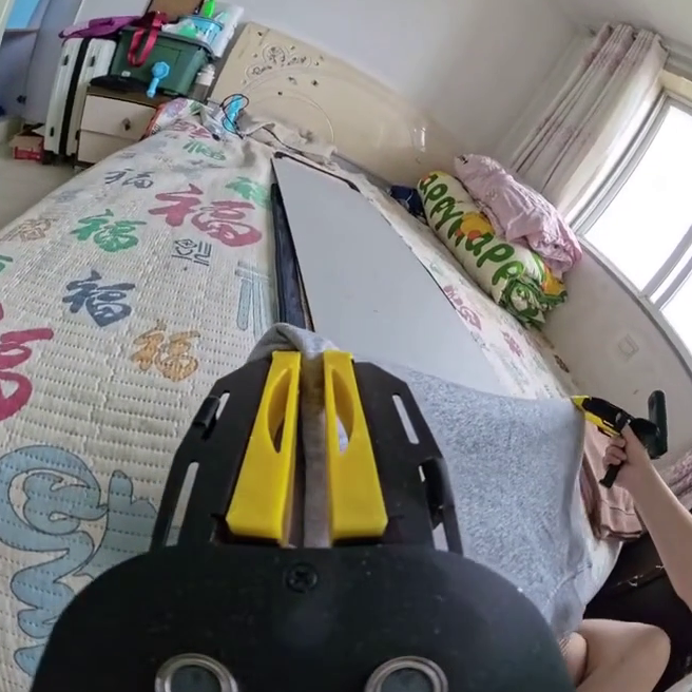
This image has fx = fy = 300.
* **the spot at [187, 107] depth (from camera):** 94 centimeters
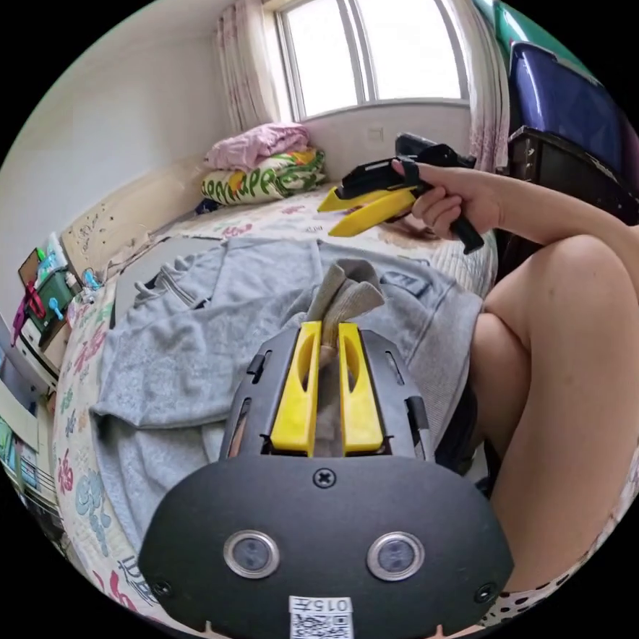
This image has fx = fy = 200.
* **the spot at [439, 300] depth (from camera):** 26 centimeters
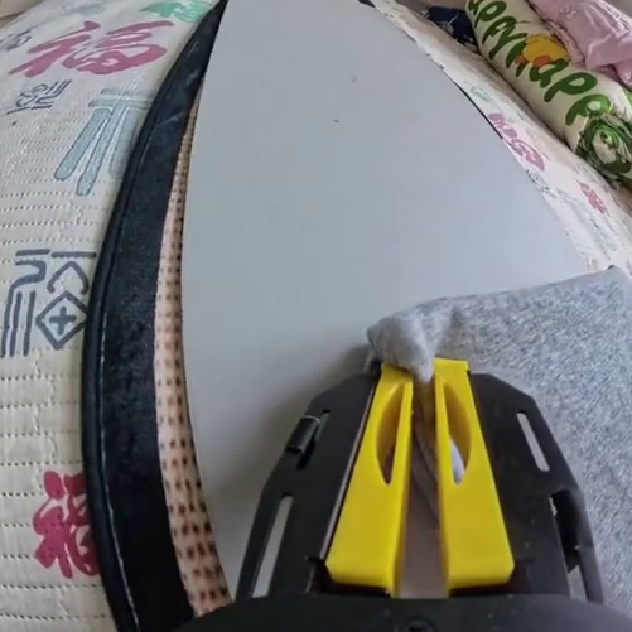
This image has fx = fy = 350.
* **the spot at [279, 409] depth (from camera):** 16 centimeters
